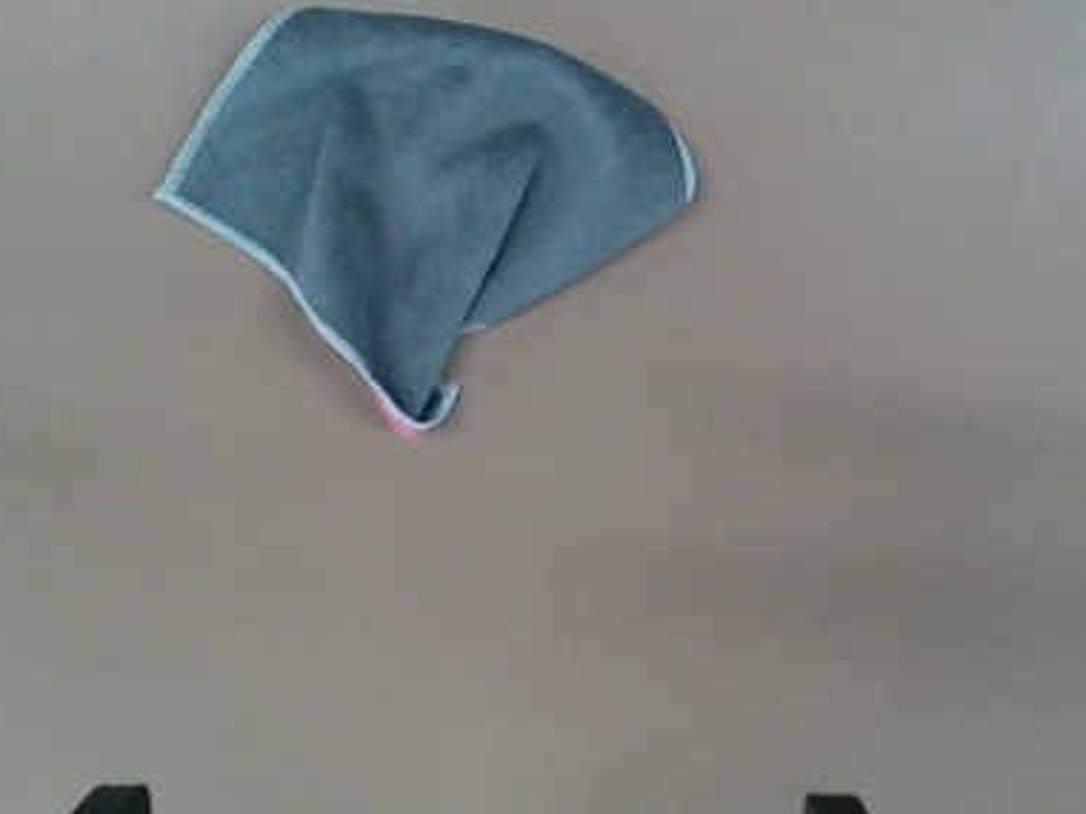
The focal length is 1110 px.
object width the towel	18.2 cm
